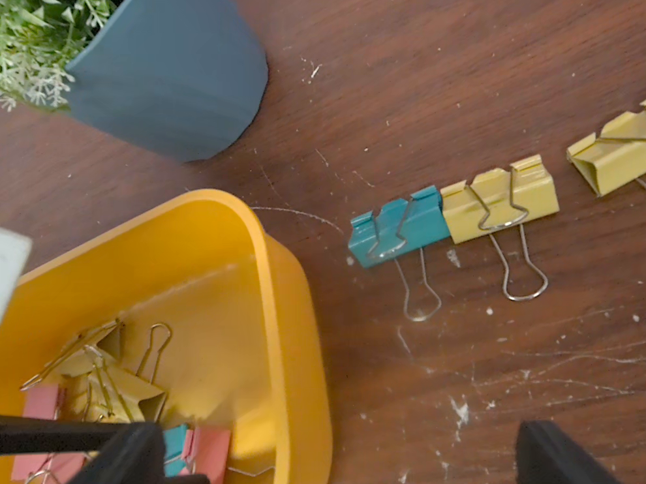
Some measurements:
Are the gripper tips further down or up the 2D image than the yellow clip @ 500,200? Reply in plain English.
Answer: In the 2D image, the gripper tips appear further down.
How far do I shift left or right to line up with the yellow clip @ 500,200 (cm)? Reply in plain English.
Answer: To be in line with the yellow clip @ 500,200, the fingertips should slide 8.3cm to the right.
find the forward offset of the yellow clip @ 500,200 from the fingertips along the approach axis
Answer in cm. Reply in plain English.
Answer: The along-axis distance from the fingertips to the yellow clip @ 500,200 works out to 12.4cm.
